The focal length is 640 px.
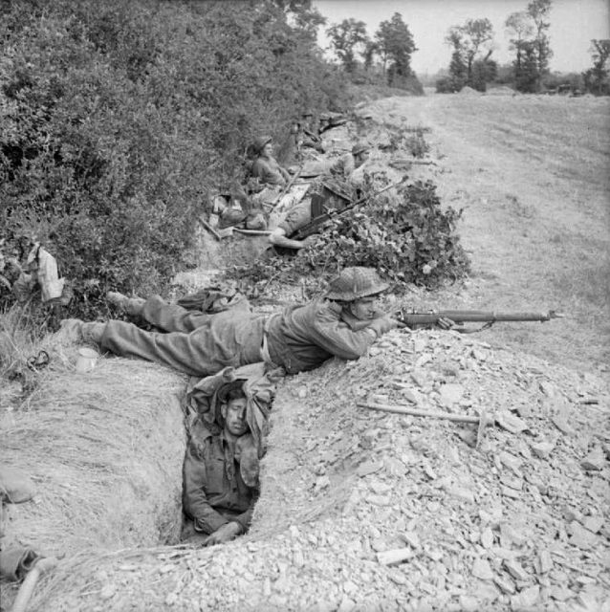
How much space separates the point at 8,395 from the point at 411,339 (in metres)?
3.29

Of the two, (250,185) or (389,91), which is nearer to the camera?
(250,185)

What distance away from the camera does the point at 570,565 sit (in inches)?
139

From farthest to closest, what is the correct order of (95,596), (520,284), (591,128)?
(591,128)
(520,284)
(95,596)

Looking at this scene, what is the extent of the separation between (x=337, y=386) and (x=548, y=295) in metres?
4.07

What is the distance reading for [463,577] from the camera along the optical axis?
3.46 metres

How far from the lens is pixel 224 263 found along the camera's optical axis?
8.98 meters

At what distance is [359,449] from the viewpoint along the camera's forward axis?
4.38 metres

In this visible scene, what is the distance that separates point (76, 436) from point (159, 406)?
2.41 feet

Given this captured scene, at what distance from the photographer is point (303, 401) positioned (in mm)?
5340

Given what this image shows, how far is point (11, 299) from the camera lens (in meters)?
6.09

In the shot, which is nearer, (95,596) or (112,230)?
(95,596)

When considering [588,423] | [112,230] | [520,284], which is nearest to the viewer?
[588,423]

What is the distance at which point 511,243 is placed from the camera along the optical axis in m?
10.1

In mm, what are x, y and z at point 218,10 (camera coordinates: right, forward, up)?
(-1798, 13297, 6148)

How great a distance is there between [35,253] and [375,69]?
38.2 metres

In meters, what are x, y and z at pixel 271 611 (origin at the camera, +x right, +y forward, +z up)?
(-0.18, 3.33, -1.59)

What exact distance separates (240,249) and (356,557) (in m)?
6.29

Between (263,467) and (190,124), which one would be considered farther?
(190,124)

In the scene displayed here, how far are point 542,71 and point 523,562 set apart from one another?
1630 inches

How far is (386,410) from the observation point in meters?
4.57

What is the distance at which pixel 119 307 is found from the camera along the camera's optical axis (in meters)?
6.48

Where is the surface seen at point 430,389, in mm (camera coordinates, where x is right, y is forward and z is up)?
(923, 4699, -614)
